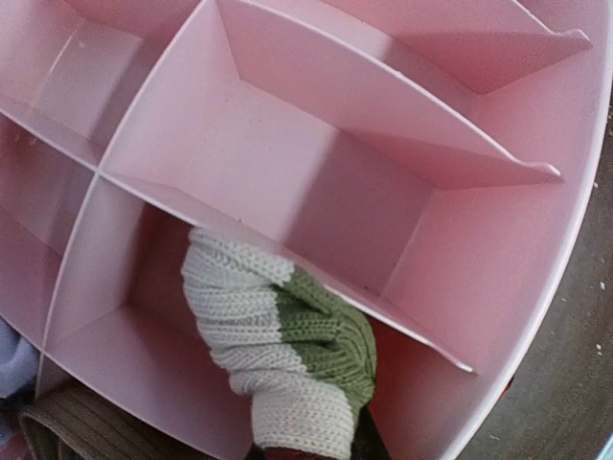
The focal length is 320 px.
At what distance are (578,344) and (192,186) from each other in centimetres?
26.8

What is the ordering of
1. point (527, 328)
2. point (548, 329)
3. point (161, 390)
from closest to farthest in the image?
point (527, 328), point (161, 390), point (548, 329)

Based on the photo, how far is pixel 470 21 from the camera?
3.88 inches

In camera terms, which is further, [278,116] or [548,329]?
[548,329]

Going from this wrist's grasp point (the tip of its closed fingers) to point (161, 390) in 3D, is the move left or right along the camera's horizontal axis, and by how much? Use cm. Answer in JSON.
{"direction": "left", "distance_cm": 5.3}

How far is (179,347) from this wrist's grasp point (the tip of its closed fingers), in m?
0.066

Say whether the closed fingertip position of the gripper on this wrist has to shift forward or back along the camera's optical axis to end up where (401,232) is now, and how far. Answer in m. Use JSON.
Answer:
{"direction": "forward", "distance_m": 0.048}

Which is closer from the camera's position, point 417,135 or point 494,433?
point 417,135

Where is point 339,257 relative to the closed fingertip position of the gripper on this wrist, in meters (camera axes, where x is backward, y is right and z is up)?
(-0.046, 0.009, 0.045)

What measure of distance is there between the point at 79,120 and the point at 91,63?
0.032m

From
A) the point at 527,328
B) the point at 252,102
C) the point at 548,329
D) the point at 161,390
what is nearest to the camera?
the point at 527,328

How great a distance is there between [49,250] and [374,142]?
16.5cm

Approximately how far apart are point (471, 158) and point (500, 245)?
2.9 centimetres

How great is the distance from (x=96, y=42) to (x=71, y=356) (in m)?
0.152

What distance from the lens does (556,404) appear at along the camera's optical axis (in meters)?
0.176

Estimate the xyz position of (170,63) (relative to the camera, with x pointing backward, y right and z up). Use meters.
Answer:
(-0.073, -0.039, 0.048)

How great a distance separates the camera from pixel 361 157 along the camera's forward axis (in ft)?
0.443

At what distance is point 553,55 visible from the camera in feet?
0.284

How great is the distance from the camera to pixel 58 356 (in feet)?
0.253

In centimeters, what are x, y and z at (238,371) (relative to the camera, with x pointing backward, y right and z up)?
(-6.9, -1.8, -3.0)

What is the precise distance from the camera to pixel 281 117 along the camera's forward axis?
129 millimetres

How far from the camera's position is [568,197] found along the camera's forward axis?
0.067 m

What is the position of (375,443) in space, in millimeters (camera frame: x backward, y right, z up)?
(-64, 14, -47)

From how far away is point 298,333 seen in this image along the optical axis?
0.067 m

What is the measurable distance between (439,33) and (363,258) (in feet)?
0.354

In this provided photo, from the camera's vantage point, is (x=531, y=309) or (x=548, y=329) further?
(x=548, y=329)

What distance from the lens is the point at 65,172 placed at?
12.5 cm
